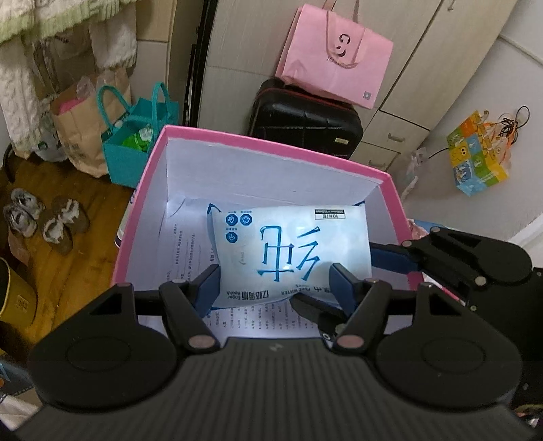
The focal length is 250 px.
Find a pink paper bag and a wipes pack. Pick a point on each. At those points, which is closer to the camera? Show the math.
Pink paper bag: pixel (332, 57), depth: about 64.7 cm
Wipes pack: pixel (274, 253), depth: about 16.3 cm
Depths: 16.3 < 64.7
Closer: wipes pack
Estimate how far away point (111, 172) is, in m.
0.732
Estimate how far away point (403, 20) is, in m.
0.603
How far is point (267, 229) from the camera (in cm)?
16.7
